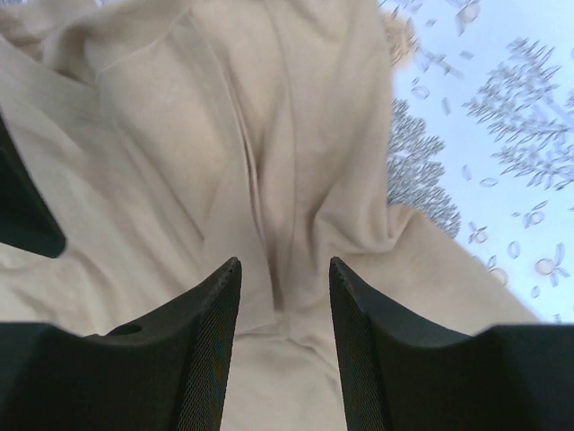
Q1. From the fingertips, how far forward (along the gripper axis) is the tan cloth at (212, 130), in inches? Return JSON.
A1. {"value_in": 3.6}

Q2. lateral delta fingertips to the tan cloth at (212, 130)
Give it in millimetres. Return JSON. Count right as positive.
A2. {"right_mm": -43}

